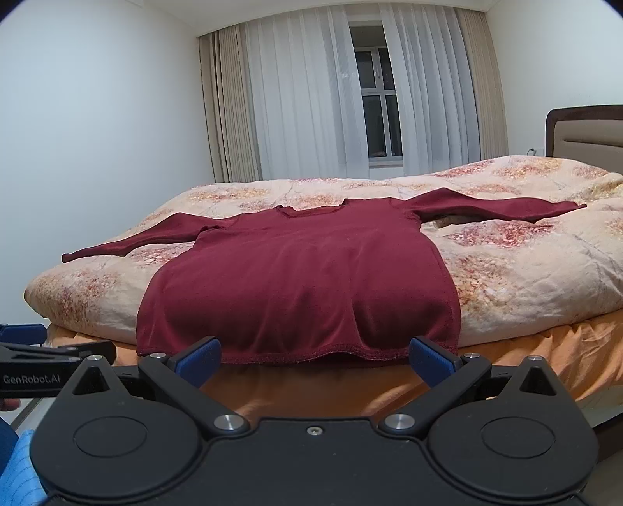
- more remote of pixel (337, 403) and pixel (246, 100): pixel (246, 100)
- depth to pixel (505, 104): 212 cm
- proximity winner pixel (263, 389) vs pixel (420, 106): pixel (263, 389)
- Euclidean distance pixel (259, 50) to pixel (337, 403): 322 cm
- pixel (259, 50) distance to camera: 234 cm
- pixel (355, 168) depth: 273 cm
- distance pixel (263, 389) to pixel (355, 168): 272 cm
